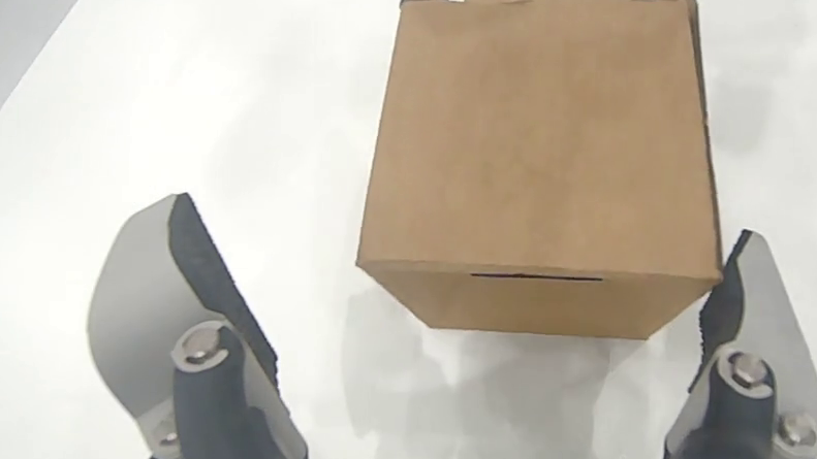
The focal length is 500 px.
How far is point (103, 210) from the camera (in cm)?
22.3
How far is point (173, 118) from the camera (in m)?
0.240
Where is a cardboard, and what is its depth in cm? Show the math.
Pixel: (541, 192)
Opposite edges: (377, 143), (708, 140)
Size in pixels = √((708 − 377)² + (143 − 140)²) = 331 px
True size ≈ 7.8 cm
Distance from the camera = focal length × true size / size in pixels = 500 × 7.8 / 331 = 11.8 cm
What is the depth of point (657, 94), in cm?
11.7
